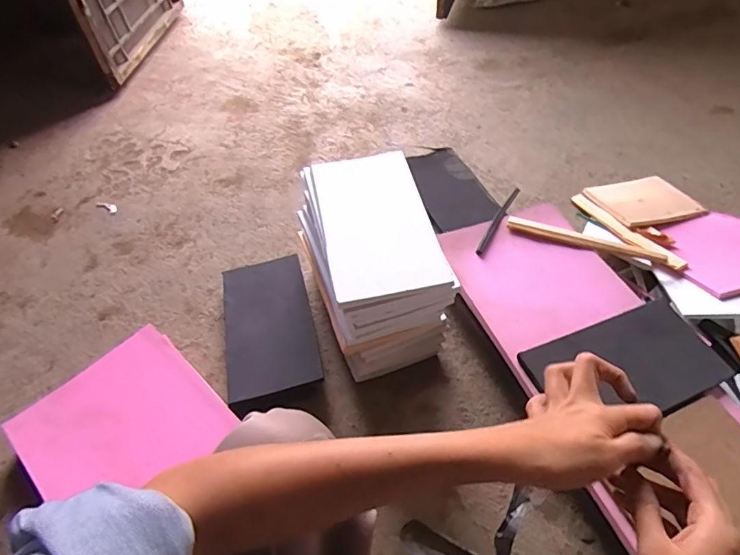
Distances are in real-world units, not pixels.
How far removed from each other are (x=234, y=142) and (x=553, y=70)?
1.023m

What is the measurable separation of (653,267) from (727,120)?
2.231 feet

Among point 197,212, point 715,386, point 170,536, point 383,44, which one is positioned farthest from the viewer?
point 383,44

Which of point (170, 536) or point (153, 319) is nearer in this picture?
point (170, 536)

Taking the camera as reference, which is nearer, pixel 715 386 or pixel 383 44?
pixel 715 386

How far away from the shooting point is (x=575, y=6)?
1755 mm

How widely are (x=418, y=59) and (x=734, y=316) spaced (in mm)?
1199

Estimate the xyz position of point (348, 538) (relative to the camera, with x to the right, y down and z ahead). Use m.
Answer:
(-0.016, 0.201, 0.365)

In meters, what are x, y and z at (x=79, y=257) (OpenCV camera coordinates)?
(-0.645, -0.046, 1.034)

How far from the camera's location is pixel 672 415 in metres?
0.652

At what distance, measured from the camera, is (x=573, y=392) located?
0.337 metres

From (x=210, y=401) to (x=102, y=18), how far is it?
125.2 cm

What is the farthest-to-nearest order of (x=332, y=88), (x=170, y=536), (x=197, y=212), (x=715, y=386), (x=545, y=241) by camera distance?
(x=332, y=88), (x=197, y=212), (x=545, y=241), (x=715, y=386), (x=170, y=536)

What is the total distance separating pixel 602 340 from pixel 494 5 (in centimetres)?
154.0

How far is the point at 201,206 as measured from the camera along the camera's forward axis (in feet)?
3.595

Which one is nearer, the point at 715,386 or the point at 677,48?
the point at 715,386

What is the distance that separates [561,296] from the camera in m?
0.773

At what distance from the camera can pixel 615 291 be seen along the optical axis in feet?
2.513

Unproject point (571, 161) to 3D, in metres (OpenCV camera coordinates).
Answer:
(0.502, -0.290, 1.130)

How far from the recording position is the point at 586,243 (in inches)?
33.88

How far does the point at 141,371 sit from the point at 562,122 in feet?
3.852

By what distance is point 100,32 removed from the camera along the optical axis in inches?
52.31

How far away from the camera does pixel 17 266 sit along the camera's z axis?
0.996 metres
